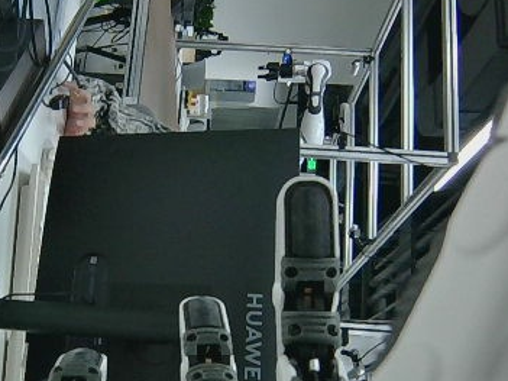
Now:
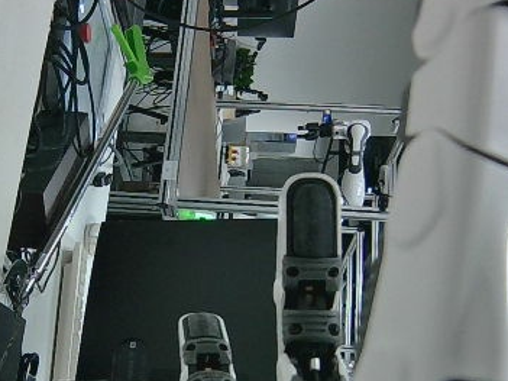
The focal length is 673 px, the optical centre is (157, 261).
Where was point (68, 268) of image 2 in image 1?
[25, 190]
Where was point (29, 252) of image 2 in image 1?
out of view
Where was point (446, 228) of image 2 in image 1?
moved
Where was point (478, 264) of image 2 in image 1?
moved
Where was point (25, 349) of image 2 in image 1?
out of view
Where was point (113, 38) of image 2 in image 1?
out of view
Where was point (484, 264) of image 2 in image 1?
moved
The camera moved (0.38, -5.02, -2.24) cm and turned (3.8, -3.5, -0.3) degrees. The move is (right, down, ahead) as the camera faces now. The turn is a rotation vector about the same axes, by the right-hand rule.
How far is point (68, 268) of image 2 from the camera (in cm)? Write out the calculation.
Same point in image 1: (25, 190)
Lens distortion: small
Without the rotation = (25, 190) rotated by (-3.8, 3.5, 0.3) degrees = (68, 235)
Parallax in y = 235 - 268 = -33 px
Pixels from centre = 235 - 261 = -26 px
Depth = (focal length * move down - pixels from centre * move ahead) / parallax = (673 * (-5.02) - (-26) * (-2.24)) / (-33) = (-3378.46 - 58.24) / (-33) = -3436.7 / (-33) = 104.1 cm
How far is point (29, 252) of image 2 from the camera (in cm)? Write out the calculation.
Same point in image 1: out of view, so can't triangulate
Estimated depth: about 75.9 cm
